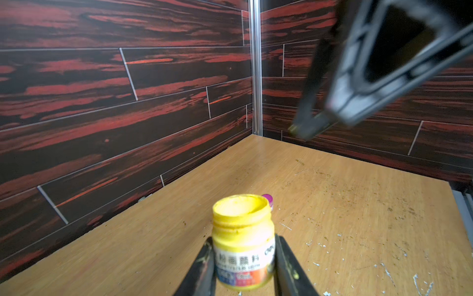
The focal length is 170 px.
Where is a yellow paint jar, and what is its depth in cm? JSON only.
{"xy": [244, 226], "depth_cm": 7.3}
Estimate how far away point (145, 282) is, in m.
0.302
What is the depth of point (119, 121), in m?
0.404
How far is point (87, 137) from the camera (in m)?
0.366
